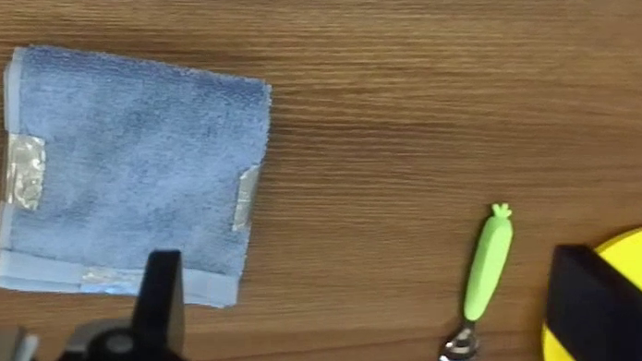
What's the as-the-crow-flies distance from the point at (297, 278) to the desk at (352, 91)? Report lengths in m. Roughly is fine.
Straight line: 0.14 meters.
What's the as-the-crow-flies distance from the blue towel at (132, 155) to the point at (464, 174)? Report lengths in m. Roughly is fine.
Straight line: 0.24 meters.
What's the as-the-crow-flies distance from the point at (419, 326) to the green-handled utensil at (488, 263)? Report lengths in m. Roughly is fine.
Straight line: 0.07 meters.
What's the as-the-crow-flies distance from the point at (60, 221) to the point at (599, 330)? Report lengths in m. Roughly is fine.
Straight line: 0.35 meters.
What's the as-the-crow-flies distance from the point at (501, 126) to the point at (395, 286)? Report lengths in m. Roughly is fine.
Straight line: 0.14 meters.
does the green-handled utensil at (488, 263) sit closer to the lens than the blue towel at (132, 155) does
no
